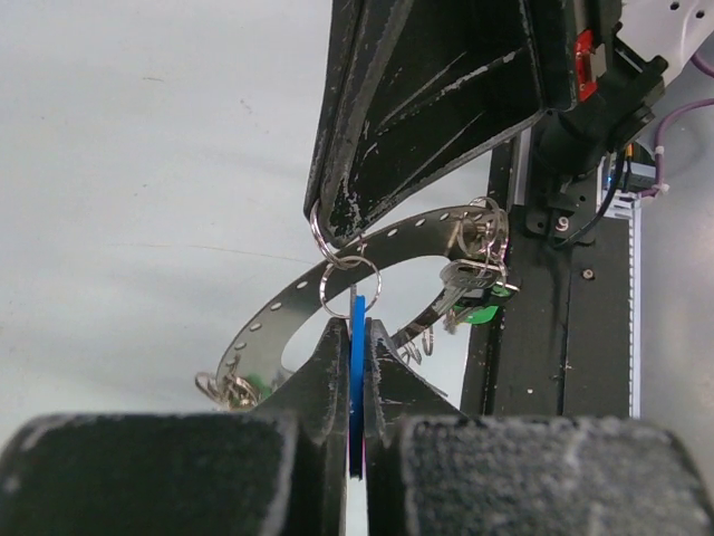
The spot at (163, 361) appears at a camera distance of 0.429 metres.
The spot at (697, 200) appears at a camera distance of 0.491 metres.
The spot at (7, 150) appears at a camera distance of 0.511 metres.
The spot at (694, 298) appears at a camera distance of 0.450 metres.
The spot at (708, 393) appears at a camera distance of 0.417 metres.
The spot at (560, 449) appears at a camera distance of 0.033 metres.
